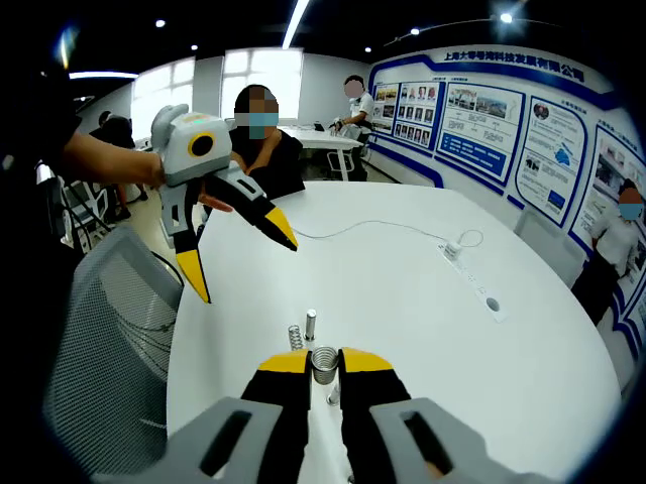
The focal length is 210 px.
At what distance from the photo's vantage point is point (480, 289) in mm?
382

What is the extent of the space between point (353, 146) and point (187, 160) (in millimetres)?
2155

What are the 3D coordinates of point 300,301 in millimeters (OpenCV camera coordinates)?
(-42, 82, 330)

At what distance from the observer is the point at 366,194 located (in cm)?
75.0

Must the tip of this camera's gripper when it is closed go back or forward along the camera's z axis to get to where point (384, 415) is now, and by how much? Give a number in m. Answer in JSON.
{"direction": "back", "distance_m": 0.078}

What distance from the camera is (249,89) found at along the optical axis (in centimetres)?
63.3

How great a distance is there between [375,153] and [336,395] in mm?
4424

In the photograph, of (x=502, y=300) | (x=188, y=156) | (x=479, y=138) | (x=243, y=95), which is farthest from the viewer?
(x=479, y=138)

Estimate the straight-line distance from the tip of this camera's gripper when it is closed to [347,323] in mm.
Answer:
187

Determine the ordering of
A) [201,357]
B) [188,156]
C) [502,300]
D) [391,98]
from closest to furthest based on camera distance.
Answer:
1. [188,156]
2. [201,357]
3. [502,300]
4. [391,98]

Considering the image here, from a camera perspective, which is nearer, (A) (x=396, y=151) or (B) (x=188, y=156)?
(B) (x=188, y=156)

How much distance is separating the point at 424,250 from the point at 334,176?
2231 millimetres

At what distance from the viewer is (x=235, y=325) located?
279mm

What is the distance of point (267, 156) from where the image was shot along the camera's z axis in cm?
83.0

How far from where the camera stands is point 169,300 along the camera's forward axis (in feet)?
0.96

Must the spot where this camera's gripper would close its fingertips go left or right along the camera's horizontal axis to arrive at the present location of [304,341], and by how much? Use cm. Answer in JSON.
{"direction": "left", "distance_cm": 3.4}

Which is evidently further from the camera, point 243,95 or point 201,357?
point 243,95

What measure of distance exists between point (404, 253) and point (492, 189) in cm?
207.0

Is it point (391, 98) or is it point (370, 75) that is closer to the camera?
point (391, 98)

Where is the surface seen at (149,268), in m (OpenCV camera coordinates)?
(-0.289, 0.030, 0.260)

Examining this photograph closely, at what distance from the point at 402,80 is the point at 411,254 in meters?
3.71

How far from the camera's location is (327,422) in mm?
182

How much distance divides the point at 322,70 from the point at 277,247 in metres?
4.59

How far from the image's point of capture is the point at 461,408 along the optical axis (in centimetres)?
18.4

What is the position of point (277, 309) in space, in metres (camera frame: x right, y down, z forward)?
(-0.076, 0.091, 0.314)

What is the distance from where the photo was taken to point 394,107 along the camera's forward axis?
3000mm

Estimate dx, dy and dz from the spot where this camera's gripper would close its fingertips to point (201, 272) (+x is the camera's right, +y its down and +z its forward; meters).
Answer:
(-0.108, -0.043, 0.030)
